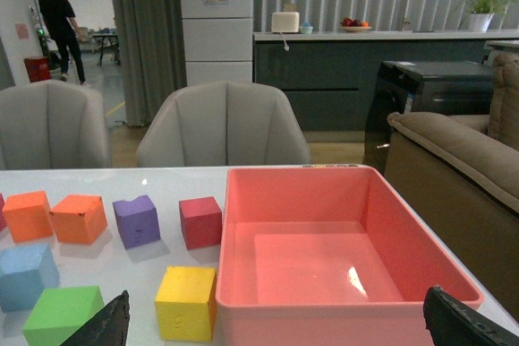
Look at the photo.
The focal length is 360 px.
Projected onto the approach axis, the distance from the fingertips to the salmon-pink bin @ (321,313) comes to 6.2 inches.
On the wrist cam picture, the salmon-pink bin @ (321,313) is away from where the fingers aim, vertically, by 6.4 inches down.
